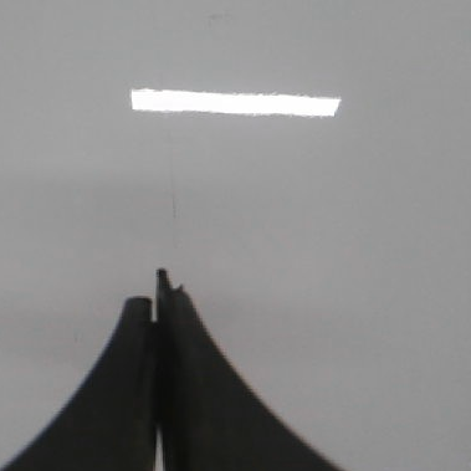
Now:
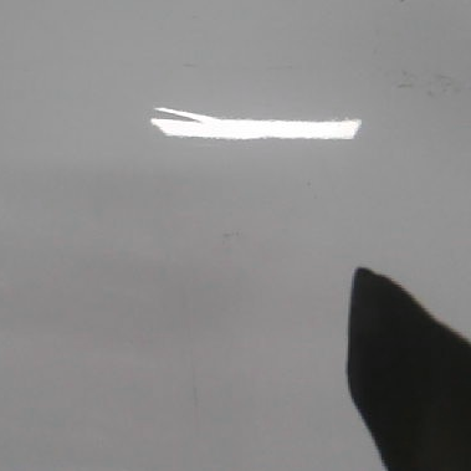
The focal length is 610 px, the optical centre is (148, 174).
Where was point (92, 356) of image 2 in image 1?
[55, 161]
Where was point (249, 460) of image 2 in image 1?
[235, 274]
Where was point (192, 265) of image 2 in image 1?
[172, 53]
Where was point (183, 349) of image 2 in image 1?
[161, 151]
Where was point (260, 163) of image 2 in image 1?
out of view
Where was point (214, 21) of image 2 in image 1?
out of view
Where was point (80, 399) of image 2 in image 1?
[40, 211]
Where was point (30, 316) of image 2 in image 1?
out of view
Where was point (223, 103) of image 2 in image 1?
out of view
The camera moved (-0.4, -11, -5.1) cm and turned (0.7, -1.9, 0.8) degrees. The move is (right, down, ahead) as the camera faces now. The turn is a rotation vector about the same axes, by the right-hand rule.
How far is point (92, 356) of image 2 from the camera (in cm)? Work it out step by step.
Same point in image 1: (55, 161)
Lens distortion: small
With the camera's turn undone = (55, 161) rotated by (-0.7, 1.9, -0.8) degrees = (75, 170)
Disparity in y = 170 - 356 = -186 px
Pixels from centre = 170 - 174 = -4 px
Depth = (focal length * move down - pixels from centre * move ahead) / disparity = (610 * (-11) - (-4) * (-5.1)) / (-186) = (-6710 - 20.4) / (-186) = -6730.4 / (-186) = 36.2 cm
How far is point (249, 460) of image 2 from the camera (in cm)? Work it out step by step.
Same point in image 1: (235, 274)
Lens distortion: small
With the camera's turn undone = (235, 274) rotated by (-0.7, 1.9, -0.8) degrees = (257, 281)
Disparity in y = 281 - 460 = -179 px
Pixels from centre = 281 - 174 = 107 px
Depth = (focal length * move down - pixels from centre * move ahead) / disparity = (610 * (-11) - 107 * (-5.1)) / (-179) = (-6710 - (-545.7)) / (-179) = -6164.3 / (-179) = 34.4 cm
